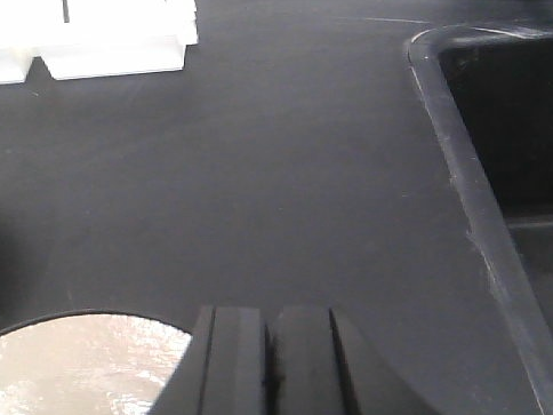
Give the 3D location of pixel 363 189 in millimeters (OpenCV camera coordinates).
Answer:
(67, -14, 430)

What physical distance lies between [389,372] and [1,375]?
0.28 meters

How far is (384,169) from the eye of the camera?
442 mm

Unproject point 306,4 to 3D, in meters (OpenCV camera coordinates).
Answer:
(0.034, -0.224, 0.623)

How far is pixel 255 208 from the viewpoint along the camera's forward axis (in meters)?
0.42

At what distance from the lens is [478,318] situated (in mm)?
351

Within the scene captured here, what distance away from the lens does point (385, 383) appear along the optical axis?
0.09 metres

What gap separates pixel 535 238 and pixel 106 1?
1.933ft

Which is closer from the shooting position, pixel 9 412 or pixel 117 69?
pixel 9 412

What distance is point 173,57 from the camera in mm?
543

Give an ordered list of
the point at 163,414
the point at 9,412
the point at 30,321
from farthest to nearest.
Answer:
the point at 30,321 → the point at 9,412 → the point at 163,414

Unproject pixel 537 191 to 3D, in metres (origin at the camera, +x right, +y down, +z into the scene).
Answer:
(0.321, -0.020, 0.702)

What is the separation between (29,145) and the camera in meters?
0.50

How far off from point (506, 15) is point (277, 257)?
371mm

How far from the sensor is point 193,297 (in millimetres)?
376

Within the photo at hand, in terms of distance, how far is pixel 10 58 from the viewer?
0.54 m

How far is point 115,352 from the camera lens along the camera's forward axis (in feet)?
1.01

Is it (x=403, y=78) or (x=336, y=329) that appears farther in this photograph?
(x=403, y=78)

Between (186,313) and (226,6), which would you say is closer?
(186,313)

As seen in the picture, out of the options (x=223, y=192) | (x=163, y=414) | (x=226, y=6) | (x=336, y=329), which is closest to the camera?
(x=163, y=414)

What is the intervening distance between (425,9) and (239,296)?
0.39m

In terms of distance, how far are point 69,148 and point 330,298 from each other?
0.27 meters

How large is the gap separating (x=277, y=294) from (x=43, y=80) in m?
0.35
